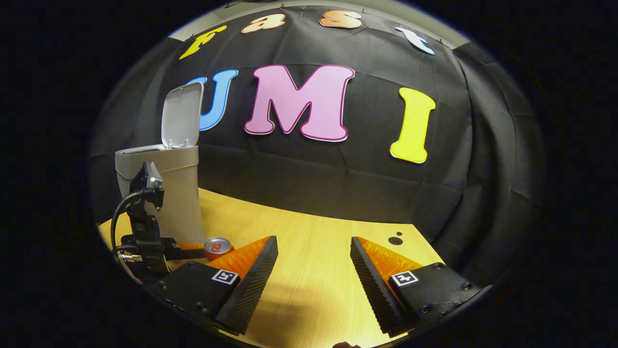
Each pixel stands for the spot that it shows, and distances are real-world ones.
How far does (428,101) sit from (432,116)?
6.7cm

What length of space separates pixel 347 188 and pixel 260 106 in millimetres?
437

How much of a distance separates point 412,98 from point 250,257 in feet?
2.03

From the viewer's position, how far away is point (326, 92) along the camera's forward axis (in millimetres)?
405

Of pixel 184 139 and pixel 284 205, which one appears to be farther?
pixel 284 205

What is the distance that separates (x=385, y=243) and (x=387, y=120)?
462 millimetres

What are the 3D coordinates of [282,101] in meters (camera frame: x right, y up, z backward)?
(-0.097, 0.280, -0.427)

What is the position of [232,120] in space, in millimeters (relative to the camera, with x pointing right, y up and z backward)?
(-291, 244, -466)

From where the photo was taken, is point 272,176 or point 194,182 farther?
point 272,176

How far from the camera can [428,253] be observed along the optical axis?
36.0 cm

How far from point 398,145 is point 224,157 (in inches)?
25.24

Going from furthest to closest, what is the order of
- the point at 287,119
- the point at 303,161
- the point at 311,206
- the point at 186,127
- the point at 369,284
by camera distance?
the point at 311,206
the point at 303,161
the point at 287,119
the point at 186,127
the point at 369,284

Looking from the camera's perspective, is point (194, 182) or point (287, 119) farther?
point (287, 119)

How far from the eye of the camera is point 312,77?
390mm

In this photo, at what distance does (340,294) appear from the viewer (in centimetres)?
23.4

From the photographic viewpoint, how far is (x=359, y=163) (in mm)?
485

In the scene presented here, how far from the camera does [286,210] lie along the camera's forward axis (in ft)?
1.95

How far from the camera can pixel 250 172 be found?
1.786 feet

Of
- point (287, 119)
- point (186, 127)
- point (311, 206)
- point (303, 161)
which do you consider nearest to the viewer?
point (186, 127)

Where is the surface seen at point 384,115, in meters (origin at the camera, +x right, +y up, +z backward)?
(0.229, 0.231, -0.416)

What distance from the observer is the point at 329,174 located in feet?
1.68

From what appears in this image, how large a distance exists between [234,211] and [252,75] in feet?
1.89

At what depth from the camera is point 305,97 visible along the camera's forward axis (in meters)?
0.42
